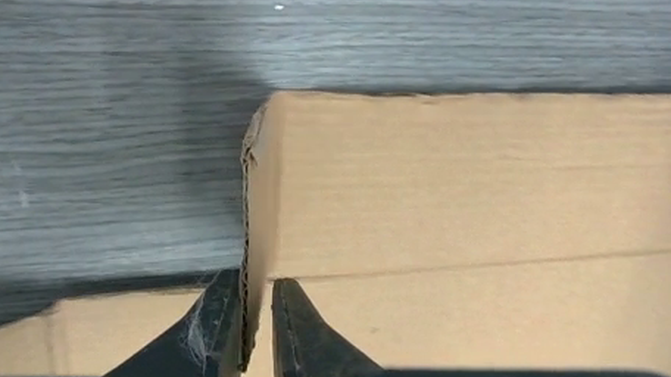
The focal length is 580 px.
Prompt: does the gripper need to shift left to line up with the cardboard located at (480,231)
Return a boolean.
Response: false

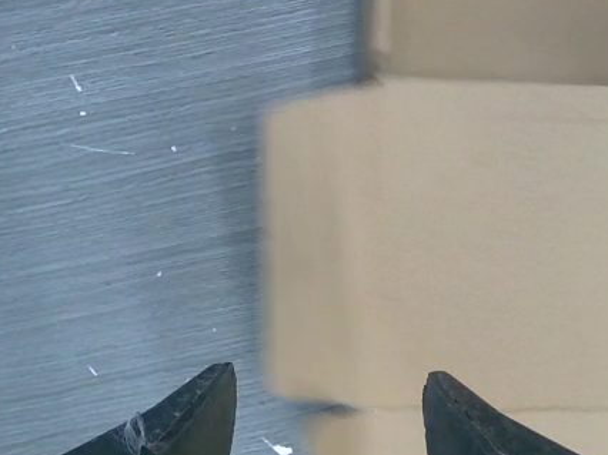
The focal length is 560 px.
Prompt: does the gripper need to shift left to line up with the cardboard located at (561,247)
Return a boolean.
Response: false

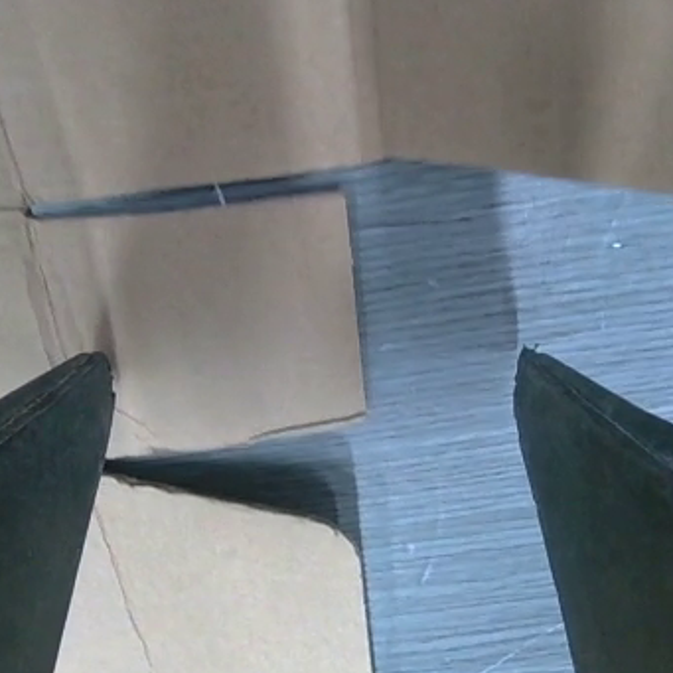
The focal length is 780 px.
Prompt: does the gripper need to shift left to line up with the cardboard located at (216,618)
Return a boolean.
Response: true

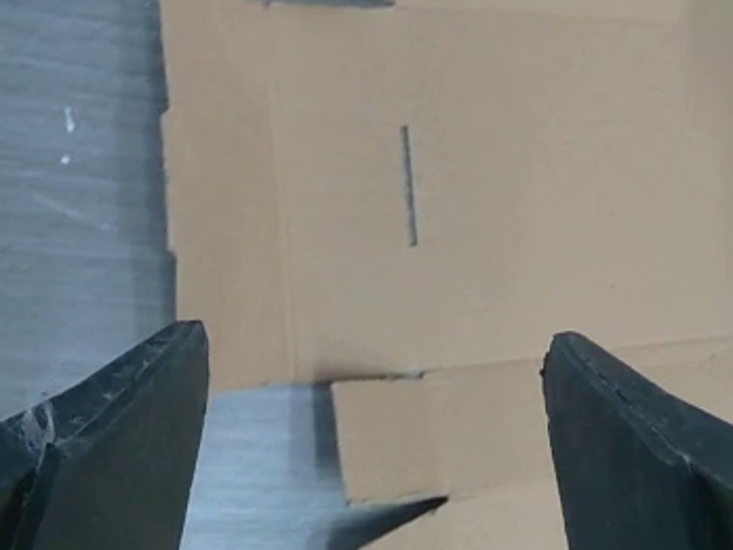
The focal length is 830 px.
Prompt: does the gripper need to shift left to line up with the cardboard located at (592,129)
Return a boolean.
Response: false

